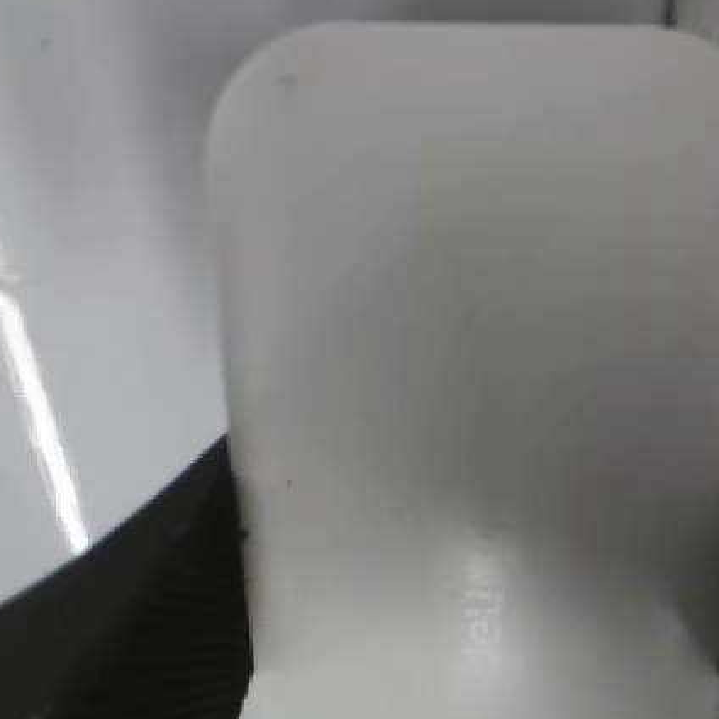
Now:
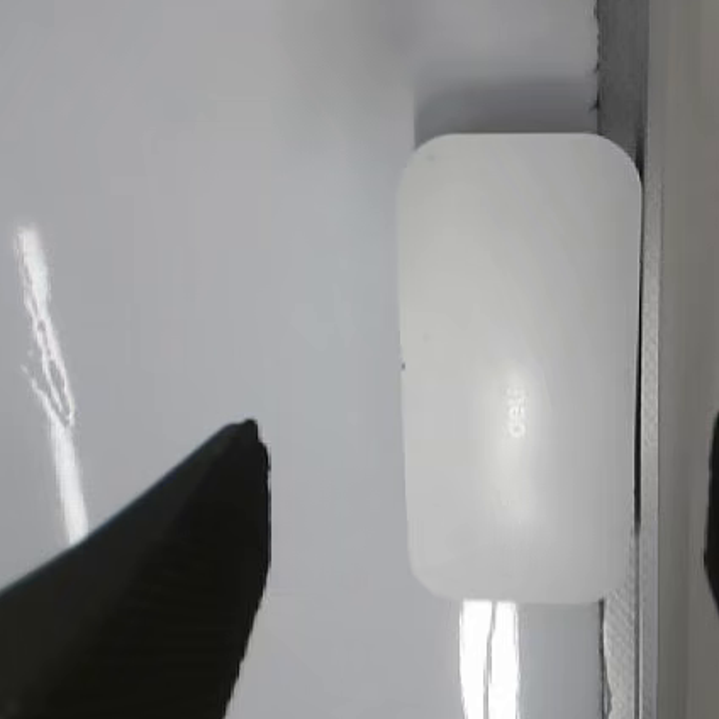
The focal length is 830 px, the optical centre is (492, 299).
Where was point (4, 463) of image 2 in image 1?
out of view
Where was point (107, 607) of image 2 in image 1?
on the gripper
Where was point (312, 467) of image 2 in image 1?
hidden
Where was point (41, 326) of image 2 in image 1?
out of view
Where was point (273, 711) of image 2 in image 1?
out of view
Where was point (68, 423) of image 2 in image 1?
out of view
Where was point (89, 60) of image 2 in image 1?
out of view
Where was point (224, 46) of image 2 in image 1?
out of view
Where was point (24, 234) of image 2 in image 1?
out of view
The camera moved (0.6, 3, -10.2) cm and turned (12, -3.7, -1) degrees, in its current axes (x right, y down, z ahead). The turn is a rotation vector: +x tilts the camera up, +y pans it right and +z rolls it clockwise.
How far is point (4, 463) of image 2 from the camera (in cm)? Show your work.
In image 1: out of view, so can't triangulate
Depth ≈ 27.7 cm
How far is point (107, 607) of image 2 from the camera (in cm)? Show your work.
In image 1: it moves with the camera, so can't triangulate
Depth ≈ 7.5 cm
